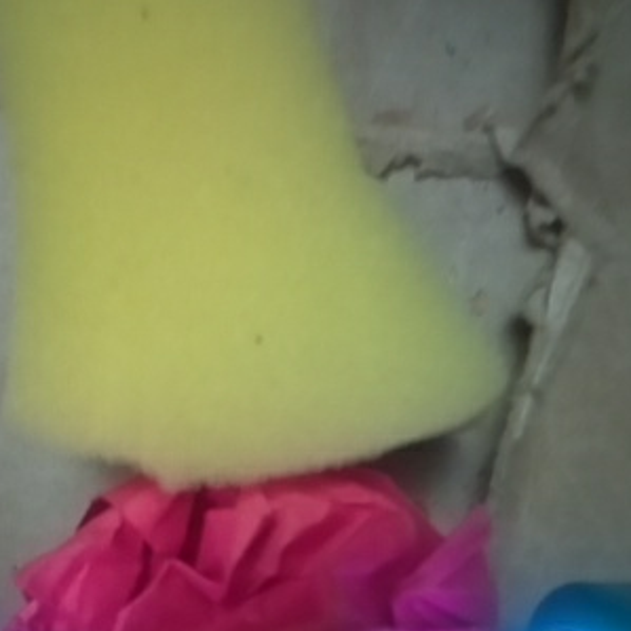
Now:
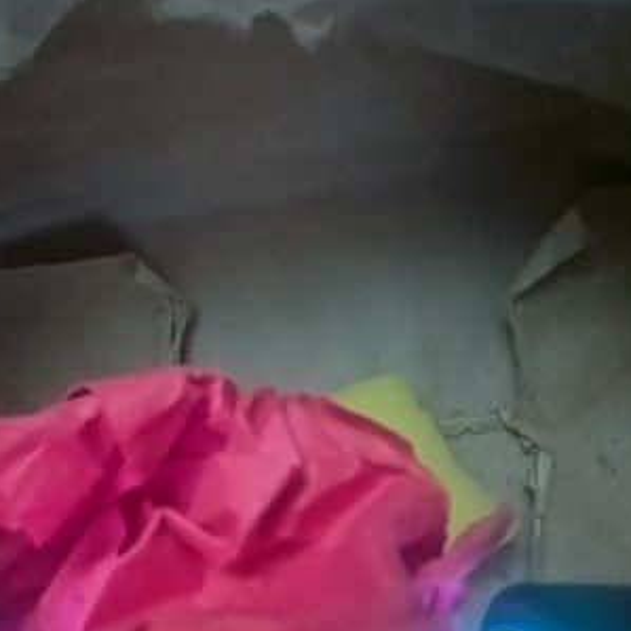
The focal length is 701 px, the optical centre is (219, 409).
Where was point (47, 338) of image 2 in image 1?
out of view
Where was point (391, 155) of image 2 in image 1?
out of view
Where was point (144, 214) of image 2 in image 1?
out of view
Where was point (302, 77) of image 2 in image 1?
out of view
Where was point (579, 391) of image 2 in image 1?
out of view
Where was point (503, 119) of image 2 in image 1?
out of view
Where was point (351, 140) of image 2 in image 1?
out of view
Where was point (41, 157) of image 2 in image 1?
out of view
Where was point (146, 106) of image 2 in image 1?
out of view
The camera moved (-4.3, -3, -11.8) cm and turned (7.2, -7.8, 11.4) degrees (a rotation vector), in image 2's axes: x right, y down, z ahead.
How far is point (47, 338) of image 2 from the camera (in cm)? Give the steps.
In image 1: out of view, so can't triangulate
Estimated depth: about 21.4 cm
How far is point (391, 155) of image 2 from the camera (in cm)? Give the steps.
In image 1: out of view, so can't triangulate
Estimated depth: about 19.5 cm
